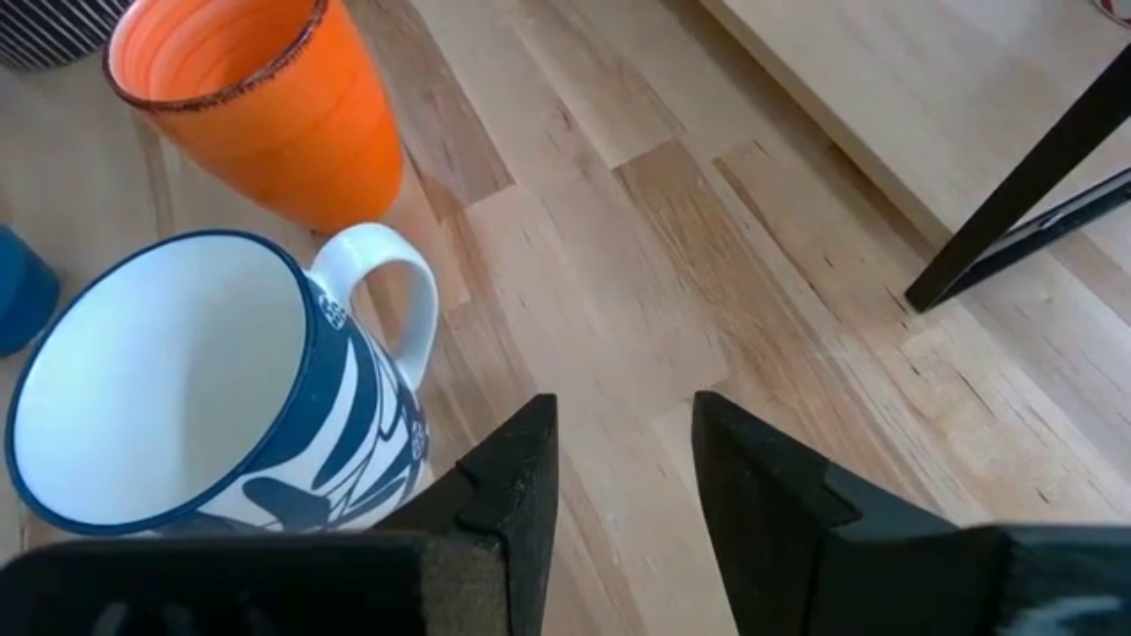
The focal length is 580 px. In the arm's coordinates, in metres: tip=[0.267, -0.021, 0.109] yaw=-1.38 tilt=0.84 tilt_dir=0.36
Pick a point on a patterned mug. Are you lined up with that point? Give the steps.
Patterned mug: pixel (214, 416)
Going straight down, the gripper lands at: (662, 510)
Gap right in the picture ~ -0.131 m
Gap up in the picture ~ 0.019 m
Picture right, in the arm's axes = (cos(yaw), sin(yaw)) = (cos(-1.38), sin(-1.38)) = (0.190, -0.982)
Picture up, in the arm's axes = (-sin(yaw), cos(yaw)) = (0.982, 0.190)
Move = gap right * picture right + gap up * picture up = -0.131 * (0.190, -0.982) + 0.019 * (0.982, 0.190) = (-0.006, 0.132) m
New position = tip + move = (0.267, -0.021) + (-0.006, 0.132) = (0.261, 0.111) m
Distance to move = sqrt((-0.006)**2 + 0.132**2) = 0.132 m
Lined up (within 0.02 m)? 0.132 >= 0.02, so no
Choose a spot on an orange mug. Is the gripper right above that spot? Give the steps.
Orange mug: pixel (230, 62)
Going straight down, the gripper lands at: (662, 510)
Gap right in the picture ~ -0.174 m
Gap up in the picture ~ 0.181 m
Picture right, in the arm's axes = (cos(yaw), sin(yaw)) = (cos(-1.38), sin(-1.38)) = (0.190, -0.982)
Picture up, in the arm's axes = (-sin(yaw), cos(yaw)) = (0.982, 0.190)
Move = gap right * picture right + gap up * picture up = -0.174 * (0.190, -0.982) + 0.181 * (0.982, 0.190) = (0.145, 0.205) m
New position = tip + move = (0.267, -0.021) + (0.145, 0.205) = (0.412, 0.184) m
Distance to move = sqrt(0.145**2 + 0.205**2) = 0.251 m
Lined up (within 0.02 m)? 0.251 >= 0.02, so no
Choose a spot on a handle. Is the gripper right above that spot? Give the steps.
Handle: pixel (366, 246)
Going straight down, the gripper lands at: (662, 510)
Gap right in the picture ~ -0.078 m
Gap up in the picture ~ 0.062 m
Picture right, in the arm's axes = (cos(yaw), sin(yaw)) = (cos(-1.38), sin(-1.38)) = (0.190, -0.982)
Picture up, in the arm's axes = (-sin(yaw), cos(yaw)) = (0.982, 0.190)
Move = gap right * picture right + gap up * picture up = -0.078 * (0.190, -0.982) + 0.062 * (0.982, 0.190) = (0.046, 0.088) m
New position = tip + move = (0.267, -0.021) + (0.046, 0.088) = (0.313, 0.067) m
Distance to move = sqrt(0.046**2 + 0.088**2) = 0.099 m
Lined up (within 0.02 m)? 0.099 >= 0.02, so no
